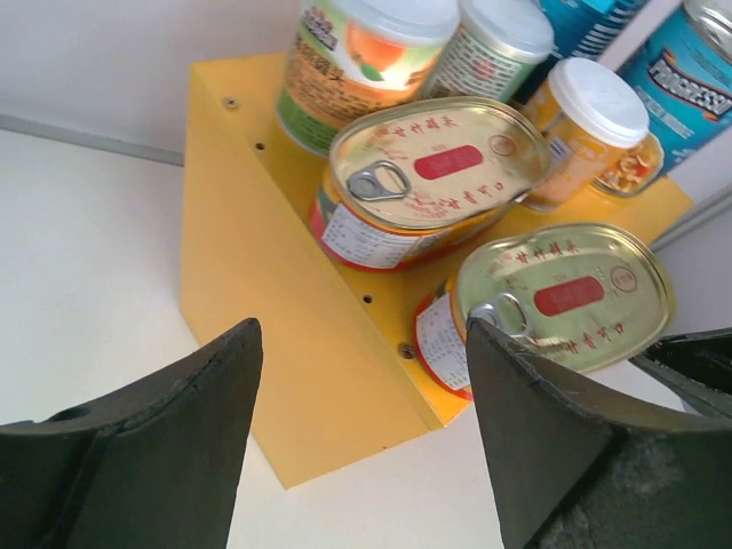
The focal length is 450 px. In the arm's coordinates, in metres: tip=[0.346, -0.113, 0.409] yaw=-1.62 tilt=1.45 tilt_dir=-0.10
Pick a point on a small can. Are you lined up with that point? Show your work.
Small can: at (580, 292)
Spot straight below the gripper: (229, 482)
Gap right in the image: about 0.119 m
Gap up in the image: about 0.045 m
Image right, in the arm's axes = (cos(yaw), sin(yaw)) = (cos(-1.62), sin(-1.62)) = (-0.049, -0.999)
Image up, in the arm's axes = (-sin(yaw), cos(yaw)) = (0.999, -0.049)
Move = gap right * image right + gap up * image up = 0.119 * (-0.049, -0.999) + 0.045 * (0.999, -0.049) = (0.039, -0.121) m
Goal = tip + move = (0.346, -0.113) + (0.039, -0.121) = (0.385, -0.234) m
Distance to move = sqrt(0.039^2 + (-0.121)^2) = 0.127 m
Lined up (within 0.02 m)? 0.127 >= 0.02, so no
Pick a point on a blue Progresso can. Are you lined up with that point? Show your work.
Blue Progresso can: at (588, 25)
Spot straight below the gripper: (229, 482)
Gap right in the image: about 0.150 m
Gap up in the image: about 0.234 m
Image right, in the arm's axes = (cos(yaw), sin(yaw)) = (cos(-1.62), sin(-1.62)) = (-0.049, -0.999)
Image up, in the arm's axes = (-sin(yaw), cos(yaw)) = (0.999, -0.049)
Move = gap right * image right + gap up * image up = 0.150 * (-0.049, -0.999) + 0.234 * (0.999, -0.049) = (0.226, -0.161) m
Goal = tip + move = (0.346, -0.113) + (0.226, -0.161) = (0.572, -0.274) m
Distance to move = sqrt(0.226^2 + (-0.161)^2) = 0.277 m
Lined up (within 0.02 m)? 0.277 >= 0.02, so no
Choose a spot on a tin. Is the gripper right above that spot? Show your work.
Tin: at (590, 114)
Spot straight below the gripper: (229, 482)
Gap right in the image: about 0.127 m
Gap up in the image: about 0.141 m
Image right, in the arm's axes = (cos(yaw), sin(yaw)) = (cos(-1.62), sin(-1.62)) = (-0.049, -0.999)
Image up, in the arm's axes = (-sin(yaw), cos(yaw)) = (0.999, -0.049)
Move = gap right * image right + gap up * image up = 0.127 * (-0.049, -0.999) + 0.141 * (0.999, -0.049) = (0.135, -0.134) m
Goal = tip + move = (0.346, -0.113) + (0.135, -0.134) = (0.481, -0.247) m
Distance to move = sqrt(0.135^2 + (-0.134)^2) = 0.190 m
Lined up (within 0.02 m)? 0.190 >= 0.02, so no
